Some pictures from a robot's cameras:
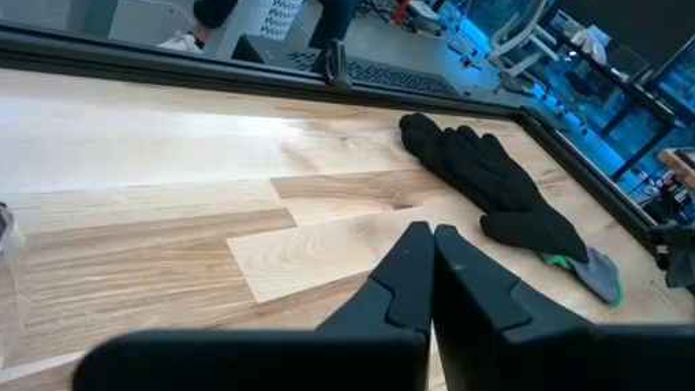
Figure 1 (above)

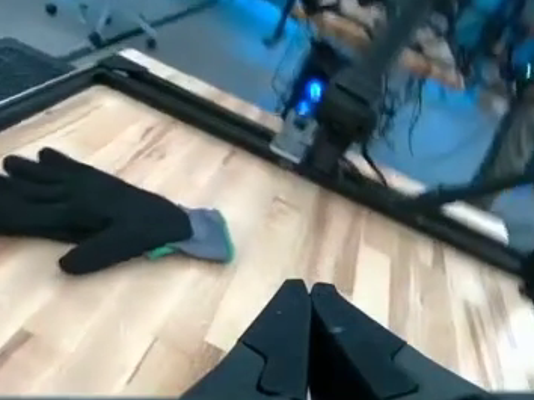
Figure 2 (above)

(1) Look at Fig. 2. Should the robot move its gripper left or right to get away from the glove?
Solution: Right
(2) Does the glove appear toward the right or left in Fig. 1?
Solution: Right
